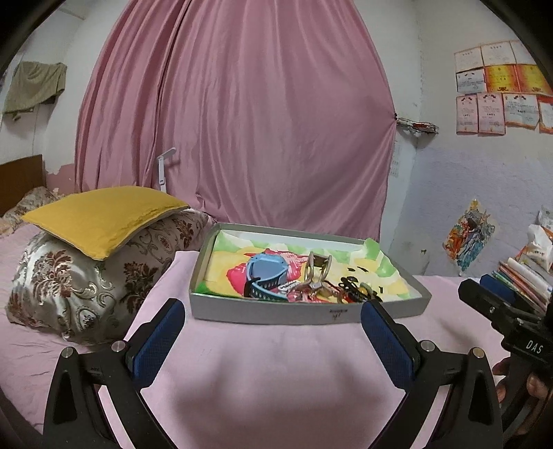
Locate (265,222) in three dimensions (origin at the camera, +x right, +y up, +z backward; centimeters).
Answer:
(-5.1, 11.8, -141.3)

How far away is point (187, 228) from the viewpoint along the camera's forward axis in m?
0.87

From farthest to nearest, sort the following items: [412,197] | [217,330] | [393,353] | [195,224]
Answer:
[412,197] > [195,224] > [217,330] > [393,353]

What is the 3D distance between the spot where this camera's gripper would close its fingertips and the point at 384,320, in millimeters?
69

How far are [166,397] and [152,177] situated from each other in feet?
4.69

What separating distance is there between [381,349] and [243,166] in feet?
4.34

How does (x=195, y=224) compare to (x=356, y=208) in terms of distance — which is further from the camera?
(x=356, y=208)

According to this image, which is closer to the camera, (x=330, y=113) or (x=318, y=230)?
(x=330, y=113)

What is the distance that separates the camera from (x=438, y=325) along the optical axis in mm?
245

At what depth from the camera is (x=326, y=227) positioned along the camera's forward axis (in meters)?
1.42

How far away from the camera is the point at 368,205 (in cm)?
137.8

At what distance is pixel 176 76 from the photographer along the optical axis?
3.286 feet

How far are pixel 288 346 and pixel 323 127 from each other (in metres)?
1.29

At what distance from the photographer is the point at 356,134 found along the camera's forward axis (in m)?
1.18

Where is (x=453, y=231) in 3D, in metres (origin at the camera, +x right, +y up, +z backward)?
(1.044, 0.053, -0.896)

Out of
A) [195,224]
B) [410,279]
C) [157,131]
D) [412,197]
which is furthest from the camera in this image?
[412,197]

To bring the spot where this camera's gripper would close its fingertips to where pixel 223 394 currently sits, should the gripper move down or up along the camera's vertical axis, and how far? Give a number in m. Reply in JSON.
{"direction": "down", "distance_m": 0.092}

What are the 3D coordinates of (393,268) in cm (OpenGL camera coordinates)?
(23.9, -5.6, -37.0)

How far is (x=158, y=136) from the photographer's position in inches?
44.64

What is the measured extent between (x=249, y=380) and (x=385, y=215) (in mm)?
1576

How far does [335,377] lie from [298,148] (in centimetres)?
126.3

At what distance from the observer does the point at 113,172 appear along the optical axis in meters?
1.22

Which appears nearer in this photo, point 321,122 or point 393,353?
point 393,353

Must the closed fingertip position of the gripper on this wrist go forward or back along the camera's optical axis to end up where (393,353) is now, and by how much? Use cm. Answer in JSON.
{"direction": "back", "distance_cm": 5.9}

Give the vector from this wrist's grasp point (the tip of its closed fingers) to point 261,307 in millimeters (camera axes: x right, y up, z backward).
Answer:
(-12, -35, -80)

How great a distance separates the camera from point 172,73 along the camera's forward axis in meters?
0.97

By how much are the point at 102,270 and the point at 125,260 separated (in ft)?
0.26
